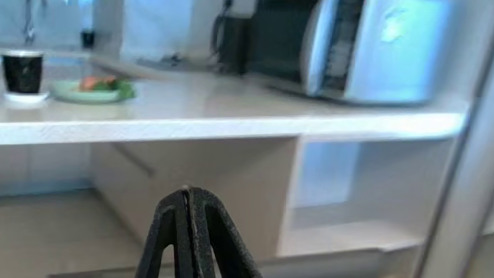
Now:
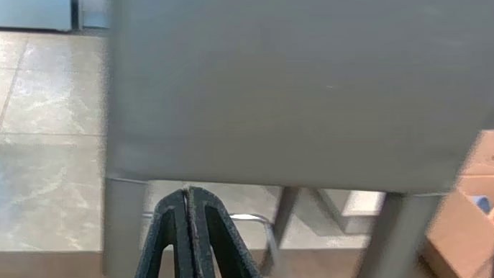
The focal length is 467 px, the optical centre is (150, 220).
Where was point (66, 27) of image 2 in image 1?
out of view
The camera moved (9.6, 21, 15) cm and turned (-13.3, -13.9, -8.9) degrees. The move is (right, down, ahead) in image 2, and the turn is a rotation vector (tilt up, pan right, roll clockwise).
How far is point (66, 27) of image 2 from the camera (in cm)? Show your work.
In image 1: out of view, so can't triangulate
Estimated depth ≈ 245.2 cm
